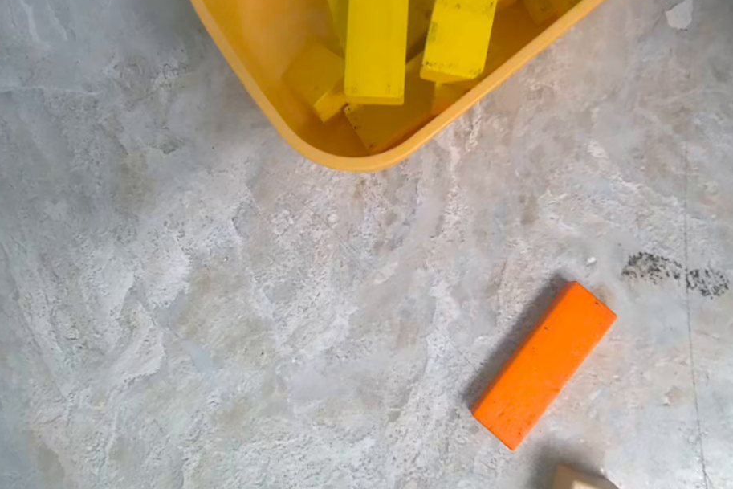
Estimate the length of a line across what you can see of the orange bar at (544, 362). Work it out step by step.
Actual size ≈ 8.8 cm
Edges: (491, 432), (595, 297)
Apparent size = √((595 - 491)² + (432 - 297)²) = 170 px
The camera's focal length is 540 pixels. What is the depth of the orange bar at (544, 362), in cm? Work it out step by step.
Depth = focal length · actual size / apparent size = 540 · 8.8 / 170 = 28.0 cm
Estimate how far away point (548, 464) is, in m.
0.299
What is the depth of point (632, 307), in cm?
30.1
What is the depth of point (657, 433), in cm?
29.6
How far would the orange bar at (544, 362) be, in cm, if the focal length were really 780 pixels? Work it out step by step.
Depth = focal length · actual size / apparent size = 780 · 8.8 / 170 = 40.4 cm
